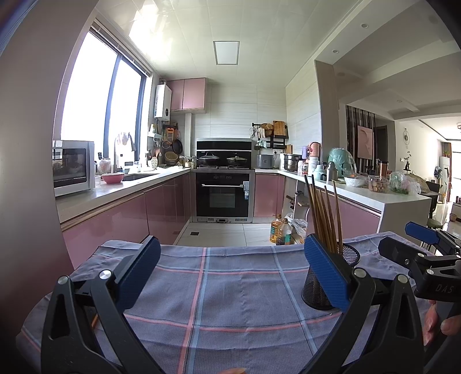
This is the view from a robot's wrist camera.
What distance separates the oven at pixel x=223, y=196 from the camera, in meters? Depth: 2.515 m.
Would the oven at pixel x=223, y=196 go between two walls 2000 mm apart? Yes
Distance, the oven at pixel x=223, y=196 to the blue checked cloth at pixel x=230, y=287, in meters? It's about 2.223 m.
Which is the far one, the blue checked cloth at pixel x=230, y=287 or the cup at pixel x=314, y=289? The blue checked cloth, I'd say.
